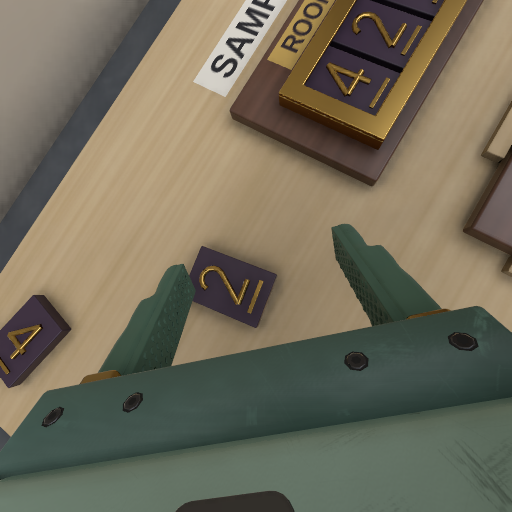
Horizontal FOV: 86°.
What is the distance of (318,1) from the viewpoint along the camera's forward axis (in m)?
0.21

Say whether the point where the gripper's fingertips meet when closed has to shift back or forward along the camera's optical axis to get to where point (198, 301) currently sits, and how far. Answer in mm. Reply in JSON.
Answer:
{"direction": "forward", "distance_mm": 42}

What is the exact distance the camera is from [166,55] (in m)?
0.24

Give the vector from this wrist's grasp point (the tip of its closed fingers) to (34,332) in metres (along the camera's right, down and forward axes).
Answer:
(-0.171, 0.056, 0.054)

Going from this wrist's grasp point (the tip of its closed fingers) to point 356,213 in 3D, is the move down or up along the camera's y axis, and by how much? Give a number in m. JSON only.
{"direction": "up", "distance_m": 0.034}

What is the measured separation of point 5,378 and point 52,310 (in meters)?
0.06

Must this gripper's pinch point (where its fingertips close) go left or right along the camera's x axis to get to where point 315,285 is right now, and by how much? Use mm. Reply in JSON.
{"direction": "right", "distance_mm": 41}

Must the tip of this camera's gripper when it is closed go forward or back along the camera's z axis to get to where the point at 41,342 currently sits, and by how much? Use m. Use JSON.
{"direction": "forward", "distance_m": 0.054}

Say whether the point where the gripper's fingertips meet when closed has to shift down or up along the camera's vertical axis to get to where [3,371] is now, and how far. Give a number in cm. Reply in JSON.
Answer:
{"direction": "down", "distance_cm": 8.6}

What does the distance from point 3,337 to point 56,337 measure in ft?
0.15

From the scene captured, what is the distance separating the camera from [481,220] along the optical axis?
0.17 meters

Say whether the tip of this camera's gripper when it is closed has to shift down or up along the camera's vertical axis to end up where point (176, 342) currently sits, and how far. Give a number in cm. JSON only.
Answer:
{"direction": "down", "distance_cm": 3.6}

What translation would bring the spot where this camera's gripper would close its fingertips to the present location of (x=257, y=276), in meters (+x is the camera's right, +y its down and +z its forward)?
(-0.001, 0.012, 0.038)

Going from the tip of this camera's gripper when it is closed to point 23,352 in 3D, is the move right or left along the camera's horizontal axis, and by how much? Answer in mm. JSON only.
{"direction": "left", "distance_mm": 178}

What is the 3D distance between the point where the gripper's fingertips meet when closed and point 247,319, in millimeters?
55

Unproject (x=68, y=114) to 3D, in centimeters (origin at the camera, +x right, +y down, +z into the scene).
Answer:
(-18.7, -14.1, 27.0)

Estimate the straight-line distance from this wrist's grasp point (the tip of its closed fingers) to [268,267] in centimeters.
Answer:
4.9

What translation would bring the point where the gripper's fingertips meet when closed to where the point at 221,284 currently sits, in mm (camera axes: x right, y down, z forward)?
(-27, 18, 41)

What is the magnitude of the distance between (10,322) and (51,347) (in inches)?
1.53

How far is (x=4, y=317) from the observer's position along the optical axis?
226 mm
